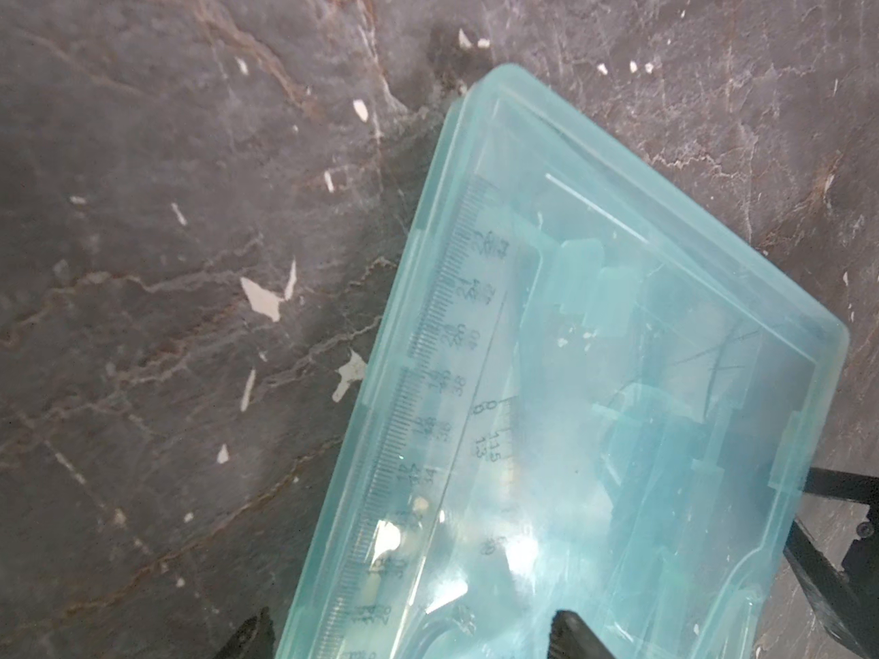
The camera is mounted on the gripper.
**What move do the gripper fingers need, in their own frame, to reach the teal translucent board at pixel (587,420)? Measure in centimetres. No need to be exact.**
Right by 5 centimeters; up by 2 centimeters; forward by 6 centimeters.

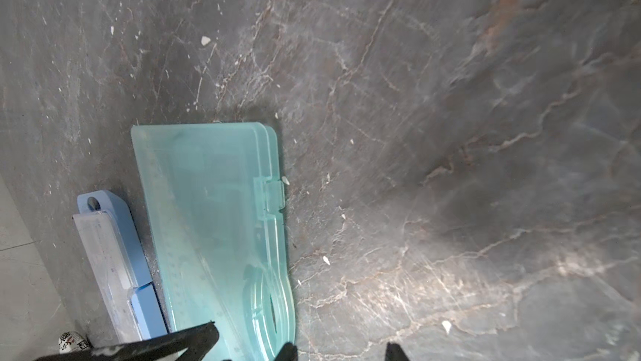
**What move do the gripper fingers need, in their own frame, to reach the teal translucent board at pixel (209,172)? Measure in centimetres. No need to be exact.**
Left by 11 centimeters; up by 2 centimeters; forward by 13 centimeters.

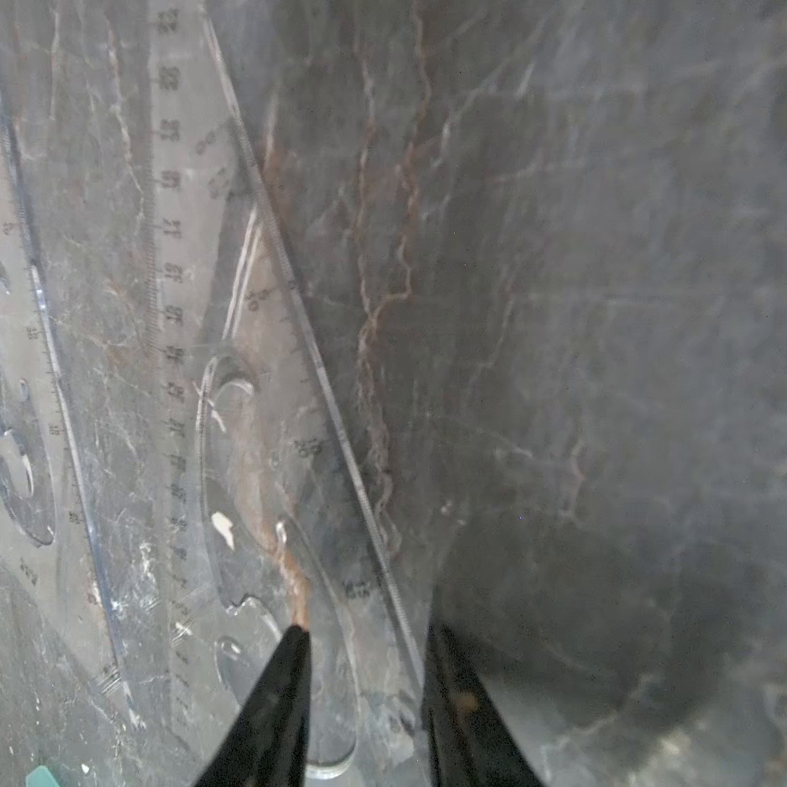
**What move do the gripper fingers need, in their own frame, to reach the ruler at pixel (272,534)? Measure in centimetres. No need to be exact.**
Left by 3 centimeters; up by 1 centimeter; forward by 3 centimeters.

